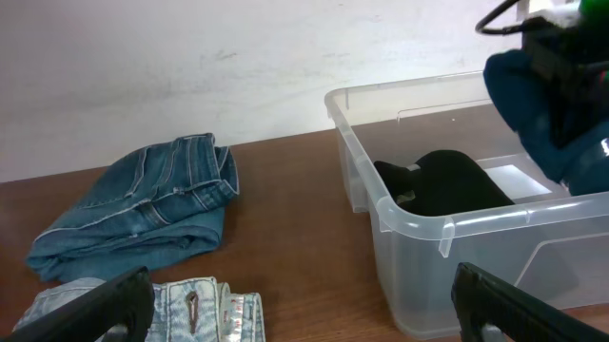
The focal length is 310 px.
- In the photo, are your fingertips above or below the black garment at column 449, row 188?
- below
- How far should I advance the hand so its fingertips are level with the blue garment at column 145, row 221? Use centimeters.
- 21.1 cm
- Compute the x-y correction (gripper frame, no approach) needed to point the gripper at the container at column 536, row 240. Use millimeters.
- right by 142 mm, down by 48 mm
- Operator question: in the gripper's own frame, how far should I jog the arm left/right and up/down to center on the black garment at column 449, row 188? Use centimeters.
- right by 14.6 cm, down by 8.0 cm
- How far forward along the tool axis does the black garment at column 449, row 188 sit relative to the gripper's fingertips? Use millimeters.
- 201 mm
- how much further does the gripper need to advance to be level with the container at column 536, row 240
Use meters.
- 0.079 m
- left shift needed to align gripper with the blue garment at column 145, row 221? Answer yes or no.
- yes
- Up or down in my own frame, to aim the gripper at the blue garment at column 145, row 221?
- down
